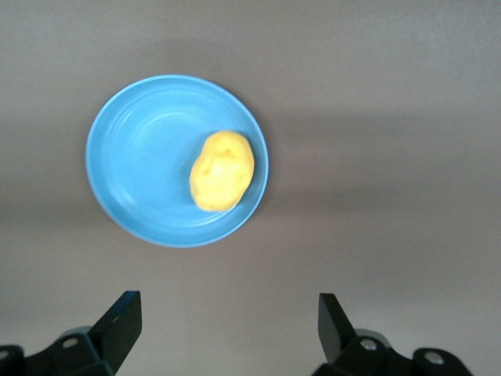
<question>Distance, please: fingertips to the round blue plate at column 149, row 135.
(A) 46 cm
(B) 24 cm</question>
<answer>B</answer>
